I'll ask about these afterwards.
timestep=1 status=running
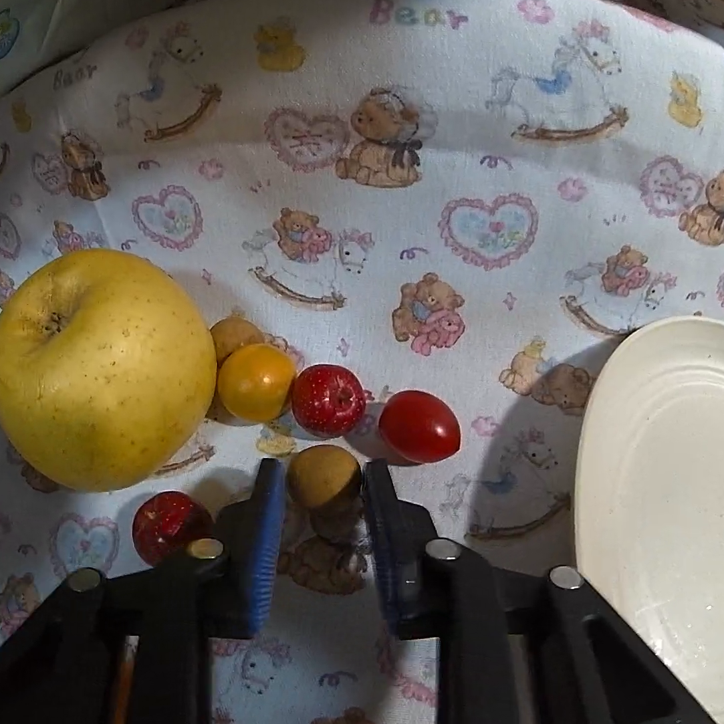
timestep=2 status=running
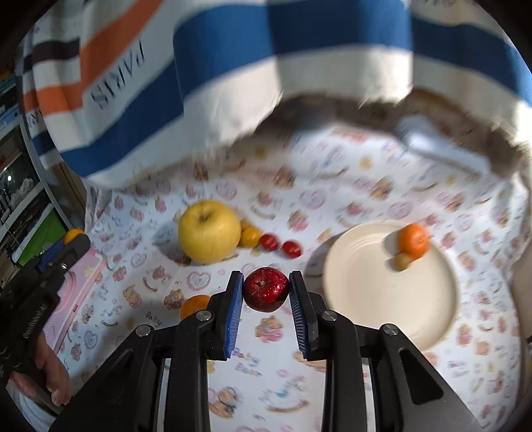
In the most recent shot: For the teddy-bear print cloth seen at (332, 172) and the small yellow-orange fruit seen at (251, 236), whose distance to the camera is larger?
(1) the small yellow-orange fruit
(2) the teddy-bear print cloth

1

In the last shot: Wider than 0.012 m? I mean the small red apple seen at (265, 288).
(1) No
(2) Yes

2

